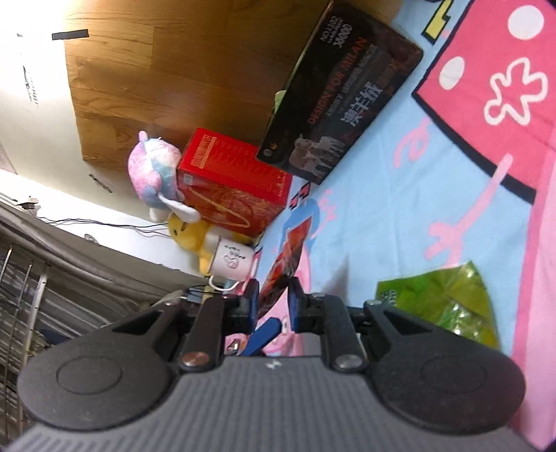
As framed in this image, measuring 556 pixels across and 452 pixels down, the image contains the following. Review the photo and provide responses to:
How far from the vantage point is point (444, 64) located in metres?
0.12

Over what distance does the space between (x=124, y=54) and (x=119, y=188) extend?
478mm

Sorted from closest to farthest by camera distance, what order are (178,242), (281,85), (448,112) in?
(448,112), (281,85), (178,242)

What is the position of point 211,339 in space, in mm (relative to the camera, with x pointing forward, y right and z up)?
(65, -17, -33)

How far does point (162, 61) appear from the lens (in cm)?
34.9

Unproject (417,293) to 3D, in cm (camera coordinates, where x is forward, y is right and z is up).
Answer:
(11.4, 7.4, -3.6)

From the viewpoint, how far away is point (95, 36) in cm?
29.4

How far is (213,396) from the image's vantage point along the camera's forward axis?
0.143 feet

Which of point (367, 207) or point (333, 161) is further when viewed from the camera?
point (333, 161)

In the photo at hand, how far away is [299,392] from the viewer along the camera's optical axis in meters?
0.05

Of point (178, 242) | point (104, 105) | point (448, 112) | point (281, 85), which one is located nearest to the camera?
point (448, 112)

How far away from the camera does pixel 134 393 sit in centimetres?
4.0

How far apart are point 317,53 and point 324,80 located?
0.03 meters

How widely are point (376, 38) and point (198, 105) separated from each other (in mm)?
365

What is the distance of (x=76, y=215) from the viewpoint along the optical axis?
0.79 m

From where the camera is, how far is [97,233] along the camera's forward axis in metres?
0.80

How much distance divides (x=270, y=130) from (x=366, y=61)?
12.2 centimetres

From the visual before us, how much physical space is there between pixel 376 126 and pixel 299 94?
0.246ft

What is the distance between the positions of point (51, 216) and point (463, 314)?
3.774 feet

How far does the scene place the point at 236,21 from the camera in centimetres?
28.4

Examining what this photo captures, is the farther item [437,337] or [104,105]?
[104,105]

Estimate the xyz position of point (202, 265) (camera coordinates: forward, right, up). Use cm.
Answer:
(64.3, -17.9, -11.1)
